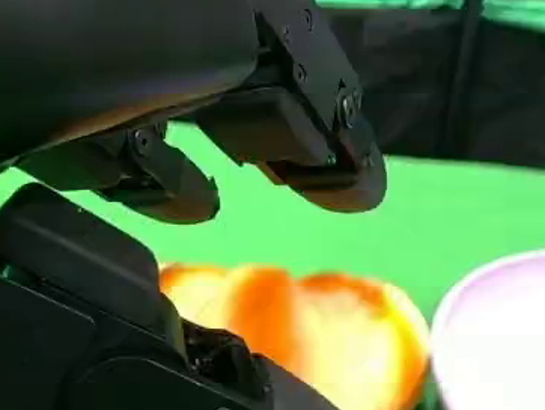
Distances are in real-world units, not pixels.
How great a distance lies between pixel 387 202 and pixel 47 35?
1.060 ft

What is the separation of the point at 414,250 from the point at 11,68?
0.870ft

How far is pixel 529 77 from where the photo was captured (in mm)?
745

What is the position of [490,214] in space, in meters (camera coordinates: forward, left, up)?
(0.357, -0.130, -0.006)

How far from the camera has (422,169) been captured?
0.44 m

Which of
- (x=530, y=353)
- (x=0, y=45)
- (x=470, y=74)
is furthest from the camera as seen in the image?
(x=470, y=74)

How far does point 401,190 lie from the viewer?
0.39 m

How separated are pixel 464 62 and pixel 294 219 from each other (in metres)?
0.50

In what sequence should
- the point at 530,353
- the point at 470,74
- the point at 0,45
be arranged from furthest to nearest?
1. the point at 470,74
2. the point at 530,353
3. the point at 0,45

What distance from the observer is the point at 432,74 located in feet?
2.55

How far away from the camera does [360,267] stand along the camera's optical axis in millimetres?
284

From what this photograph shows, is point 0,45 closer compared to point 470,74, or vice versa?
point 0,45

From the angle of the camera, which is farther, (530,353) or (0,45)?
(530,353)

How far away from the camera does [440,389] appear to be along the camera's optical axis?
163 millimetres

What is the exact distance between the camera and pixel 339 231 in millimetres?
326

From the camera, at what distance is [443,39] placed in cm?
75.8

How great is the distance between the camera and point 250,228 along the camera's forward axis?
1.064 ft

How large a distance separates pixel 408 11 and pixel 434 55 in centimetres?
6.4

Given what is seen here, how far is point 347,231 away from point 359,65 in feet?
1.71

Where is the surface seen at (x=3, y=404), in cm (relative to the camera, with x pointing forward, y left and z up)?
(7.9, 3.7, -2.7)

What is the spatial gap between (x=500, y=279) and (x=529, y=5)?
0.70 meters

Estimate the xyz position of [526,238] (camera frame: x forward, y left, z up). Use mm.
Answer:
(323, -138, -19)
